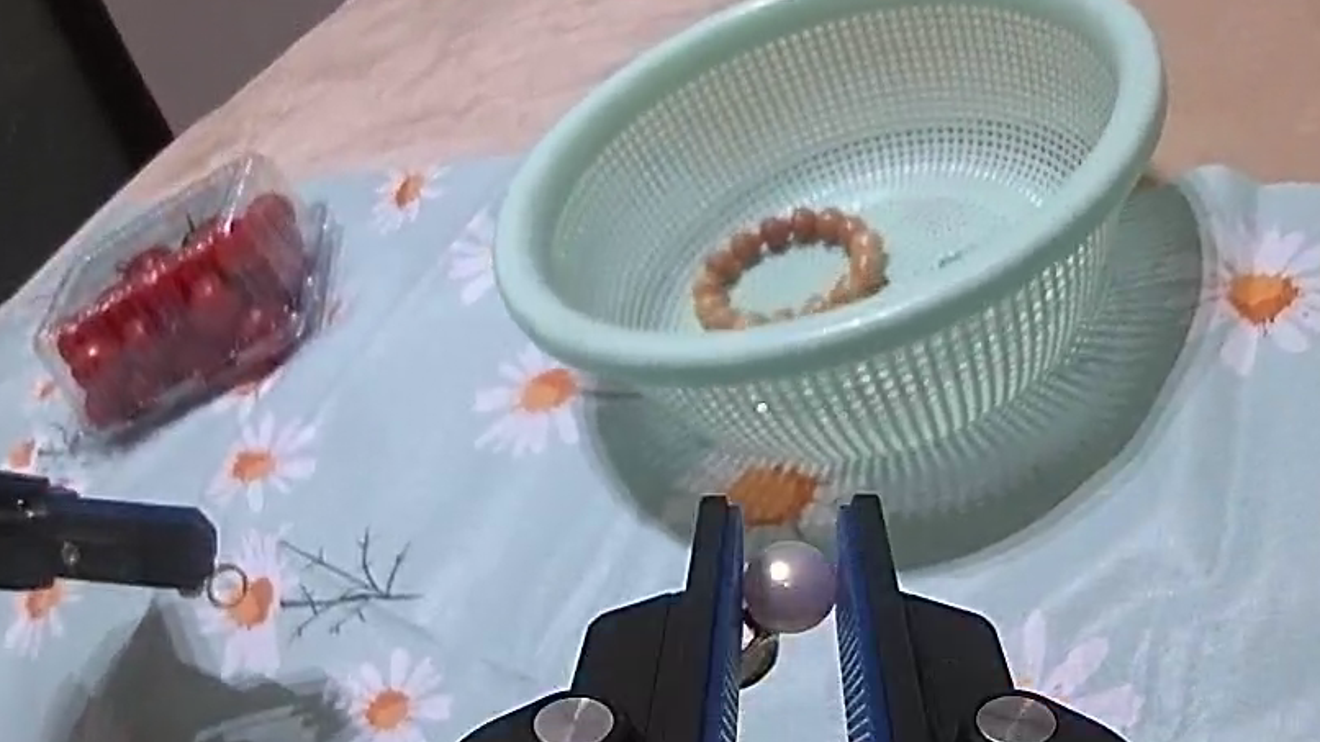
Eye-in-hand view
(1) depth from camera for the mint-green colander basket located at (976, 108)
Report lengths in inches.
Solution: approx. 15 in
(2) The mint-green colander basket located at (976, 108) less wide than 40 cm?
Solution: yes
